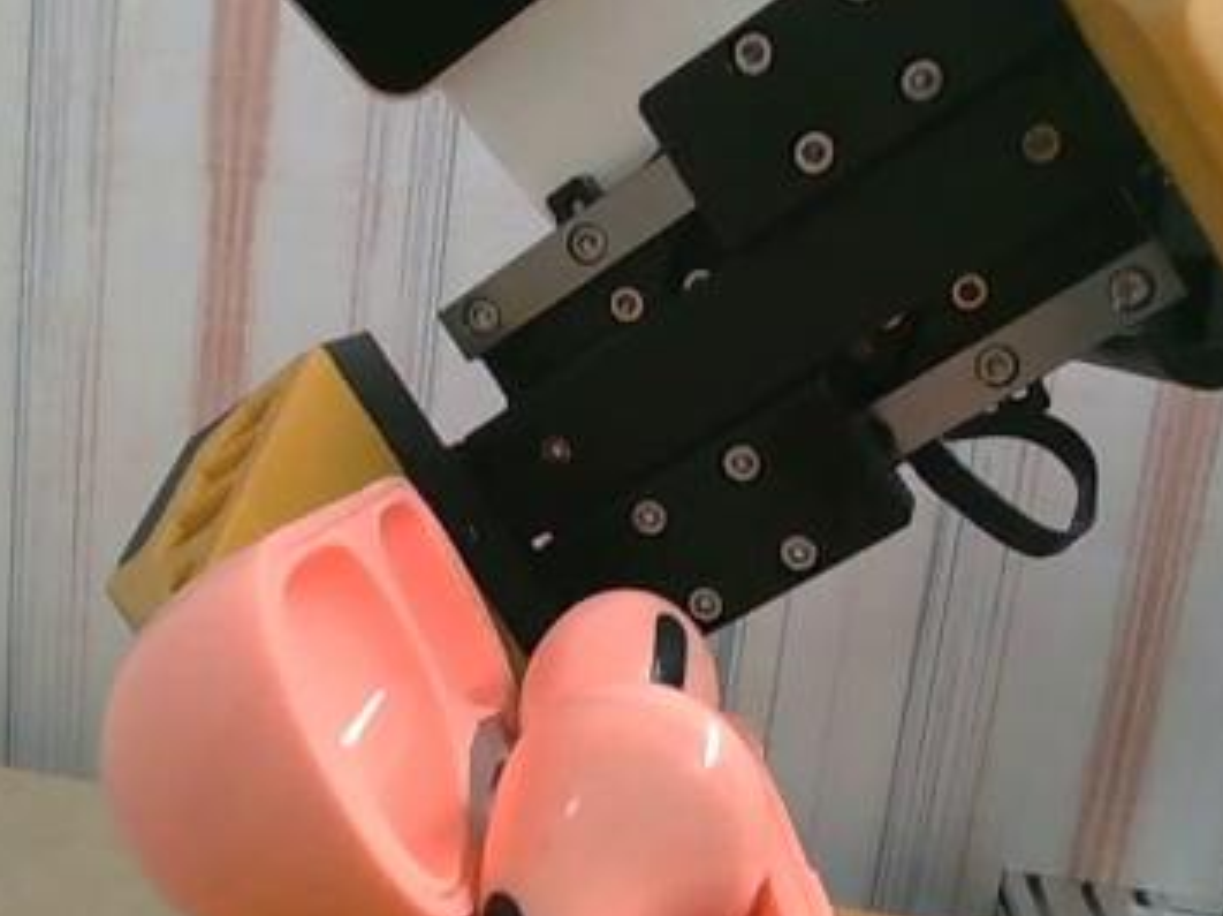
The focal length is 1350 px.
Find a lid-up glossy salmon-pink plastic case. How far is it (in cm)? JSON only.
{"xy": [298, 706], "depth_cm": 6.5}
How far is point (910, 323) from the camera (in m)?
0.190
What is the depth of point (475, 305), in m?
0.203
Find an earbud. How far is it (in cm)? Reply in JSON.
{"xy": [627, 834], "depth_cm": 6.7}
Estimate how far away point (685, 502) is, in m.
0.194
